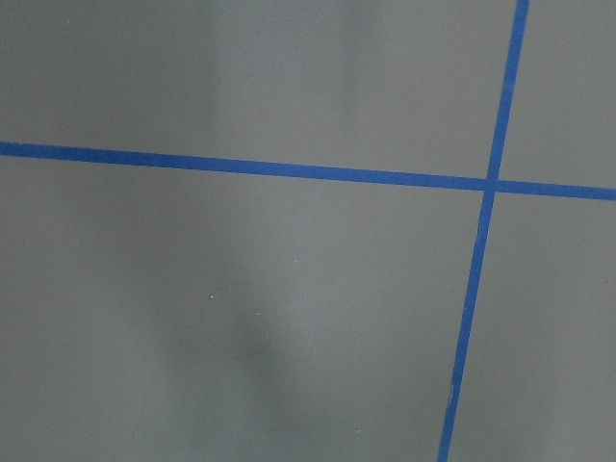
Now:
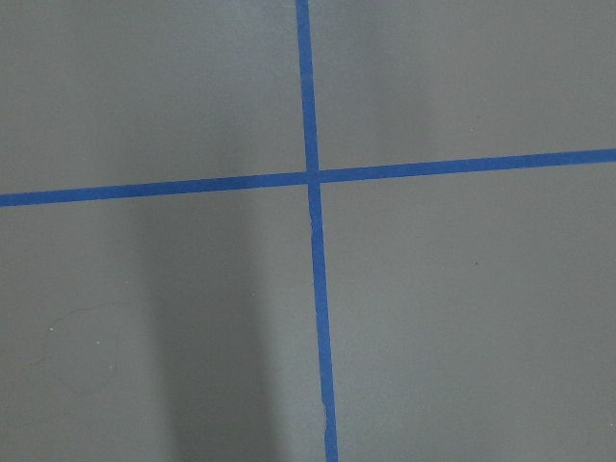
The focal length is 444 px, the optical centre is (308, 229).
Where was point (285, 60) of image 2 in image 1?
[493, 63]
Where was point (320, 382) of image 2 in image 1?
[452, 367]
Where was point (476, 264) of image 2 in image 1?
[606, 282]
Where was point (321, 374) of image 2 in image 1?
[455, 361]
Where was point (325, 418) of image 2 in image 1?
[449, 396]
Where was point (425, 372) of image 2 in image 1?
[540, 366]
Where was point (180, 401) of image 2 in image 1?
[326, 372]
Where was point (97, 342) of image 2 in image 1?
[256, 313]
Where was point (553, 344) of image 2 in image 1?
out of view
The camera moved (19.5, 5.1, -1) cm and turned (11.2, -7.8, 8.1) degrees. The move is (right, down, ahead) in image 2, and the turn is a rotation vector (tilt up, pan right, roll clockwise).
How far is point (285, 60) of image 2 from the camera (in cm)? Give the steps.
In image 1: (493, 63)
Lens distortion: small
Without the rotation = (493, 63) rotated by (-11.2, 7.8, -8.1) degrees = (535, 121)
Disparity in x = 535 - 285 = 250 px
Pixels from centre = 535 - 308 = 227 px
Depth = (focal length * move right - pixels from centre * move ahead) / disparity = (444 * 19.5 - 227 * (-1)) / 250 = (8658 - (-227)) / 250 = 8885 / 250 = 35.5 cm
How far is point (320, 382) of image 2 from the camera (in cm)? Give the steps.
In image 1: (452, 367)
Lens distortion: small
Without the rotation = (452, 367) rotated by (-11.2, 7.8, -8.1) degrees = (566, 451)
Disparity in x = 566 - 320 = 246 px
Pixels from centre = 566 - 308 = 258 px
Depth = (focal length * move right - pixels from centre * move ahead) / disparity = (444 * 19.5 - 258 * (-1)) / 246 = (8658 - (-258)) / 246 = 8916 / 246 = 36.2 cm
